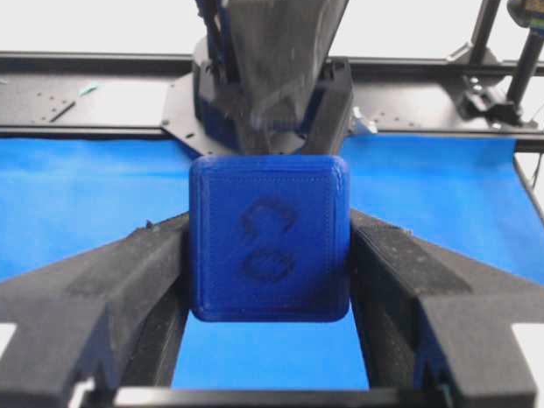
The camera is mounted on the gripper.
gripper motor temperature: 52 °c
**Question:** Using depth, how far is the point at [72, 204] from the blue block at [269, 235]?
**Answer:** 48.8 centimeters

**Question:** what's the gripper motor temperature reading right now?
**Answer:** 52 °c

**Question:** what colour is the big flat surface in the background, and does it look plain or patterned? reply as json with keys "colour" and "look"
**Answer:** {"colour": "blue", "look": "plain"}

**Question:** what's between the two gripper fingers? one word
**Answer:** block

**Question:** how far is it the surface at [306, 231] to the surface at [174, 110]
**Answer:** 54.4 centimeters

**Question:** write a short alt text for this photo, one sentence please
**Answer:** a dark gripper holds up a blue block with faint ring-like marks on its face.

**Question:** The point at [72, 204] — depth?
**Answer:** 58.4 centimeters

